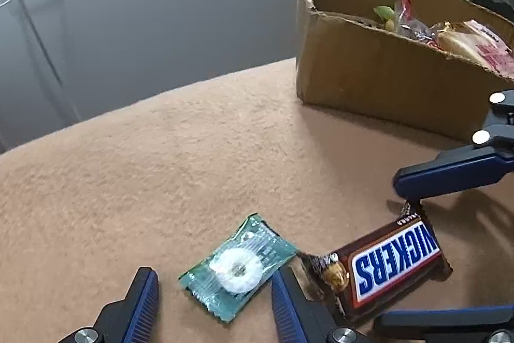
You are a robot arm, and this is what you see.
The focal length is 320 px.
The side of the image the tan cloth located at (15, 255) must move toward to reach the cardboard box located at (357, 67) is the right.
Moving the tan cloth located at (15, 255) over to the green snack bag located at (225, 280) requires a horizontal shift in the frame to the right.
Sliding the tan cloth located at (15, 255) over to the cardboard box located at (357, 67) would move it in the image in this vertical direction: up.
